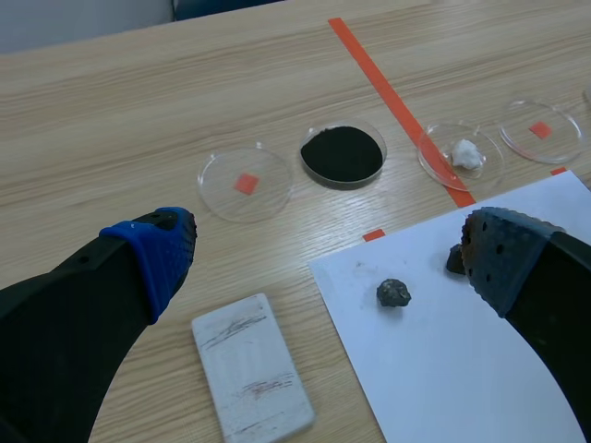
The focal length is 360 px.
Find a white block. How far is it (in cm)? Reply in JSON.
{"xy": [251, 374], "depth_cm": 25.8}
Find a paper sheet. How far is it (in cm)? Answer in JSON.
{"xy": [462, 370], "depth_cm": 27.5}
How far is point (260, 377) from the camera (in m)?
0.257
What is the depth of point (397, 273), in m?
0.314
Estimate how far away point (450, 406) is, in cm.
26.3
